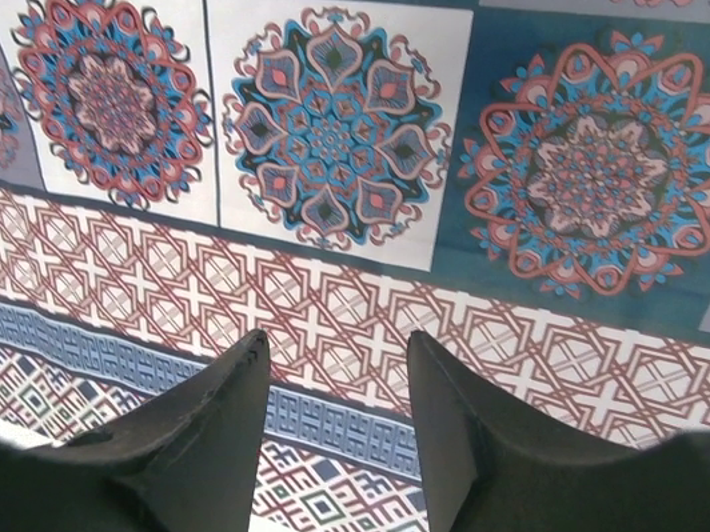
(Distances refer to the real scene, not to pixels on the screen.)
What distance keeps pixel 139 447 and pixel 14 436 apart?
472 millimetres

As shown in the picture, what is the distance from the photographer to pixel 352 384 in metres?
0.295

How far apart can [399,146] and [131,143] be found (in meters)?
0.148

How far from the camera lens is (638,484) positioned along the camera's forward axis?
39mm

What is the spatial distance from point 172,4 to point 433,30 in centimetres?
12.4

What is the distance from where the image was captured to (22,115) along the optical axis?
29.6 centimetres

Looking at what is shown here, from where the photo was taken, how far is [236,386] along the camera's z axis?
0.101m

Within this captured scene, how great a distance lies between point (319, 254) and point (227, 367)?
162 mm

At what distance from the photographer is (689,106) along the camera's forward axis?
19.4cm

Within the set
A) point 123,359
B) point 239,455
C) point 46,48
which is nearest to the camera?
point 239,455

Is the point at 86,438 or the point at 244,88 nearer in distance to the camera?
the point at 86,438

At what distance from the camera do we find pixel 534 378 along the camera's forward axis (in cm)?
25.7

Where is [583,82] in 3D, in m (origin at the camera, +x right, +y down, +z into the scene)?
(0.088, -0.071, 0.202)

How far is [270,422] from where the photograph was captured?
0.328 m

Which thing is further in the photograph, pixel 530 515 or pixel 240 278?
pixel 240 278

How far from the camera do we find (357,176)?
246mm

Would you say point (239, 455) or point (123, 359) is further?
point (123, 359)

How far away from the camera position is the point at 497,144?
221 millimetres

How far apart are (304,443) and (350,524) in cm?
7.0

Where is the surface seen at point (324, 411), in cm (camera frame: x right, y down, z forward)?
(-1.8, 8.7, 30.9)

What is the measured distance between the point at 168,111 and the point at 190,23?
0.044 metres

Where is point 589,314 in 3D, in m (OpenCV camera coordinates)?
(0.106, 0.022, 0.236)

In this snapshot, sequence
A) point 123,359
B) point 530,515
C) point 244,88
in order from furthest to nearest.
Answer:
point 123,359 > point 244,88 > point 530,515
